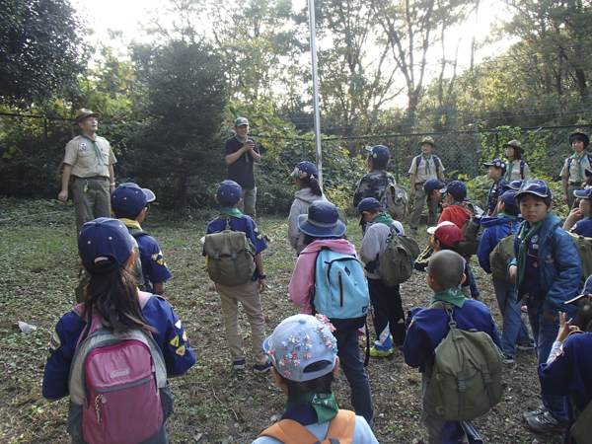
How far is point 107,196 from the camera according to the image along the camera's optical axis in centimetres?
571

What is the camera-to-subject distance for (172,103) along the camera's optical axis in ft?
29.6

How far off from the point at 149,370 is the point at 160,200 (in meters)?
8.85

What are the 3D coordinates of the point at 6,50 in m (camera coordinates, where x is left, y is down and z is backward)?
(5.67, -3.35, -8.03)

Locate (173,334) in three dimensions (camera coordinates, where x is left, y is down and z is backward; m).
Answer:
(0.58, 0.53, -1.92)

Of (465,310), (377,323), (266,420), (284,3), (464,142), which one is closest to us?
(465,310)

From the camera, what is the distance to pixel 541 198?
2.79 m

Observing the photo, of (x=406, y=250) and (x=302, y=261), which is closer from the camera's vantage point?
(x=302, y=261)

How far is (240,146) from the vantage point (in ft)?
21.7

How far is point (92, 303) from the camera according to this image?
5.61 ft

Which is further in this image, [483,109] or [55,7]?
[483,109]

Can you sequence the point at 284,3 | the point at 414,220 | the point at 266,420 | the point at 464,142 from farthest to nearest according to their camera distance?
1. the point at 284,3
2. the point at 464,142
3. the point at 414,220
4. the point at 266,420

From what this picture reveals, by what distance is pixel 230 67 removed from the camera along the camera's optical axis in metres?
9.88

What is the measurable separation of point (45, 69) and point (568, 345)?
10476mm

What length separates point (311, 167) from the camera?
385 cm

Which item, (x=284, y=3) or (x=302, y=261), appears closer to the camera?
(x=302, y=261)

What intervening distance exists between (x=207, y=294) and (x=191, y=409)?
2.26 meters

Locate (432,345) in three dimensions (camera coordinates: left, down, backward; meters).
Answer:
(-0.74, 0.67, -2.21)

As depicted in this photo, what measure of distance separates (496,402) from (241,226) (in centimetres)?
221

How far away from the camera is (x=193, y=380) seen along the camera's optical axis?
139 inches

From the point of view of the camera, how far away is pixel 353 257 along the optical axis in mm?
2717

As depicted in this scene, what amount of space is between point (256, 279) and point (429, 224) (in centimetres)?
616

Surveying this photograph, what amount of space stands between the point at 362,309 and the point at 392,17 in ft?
89.0
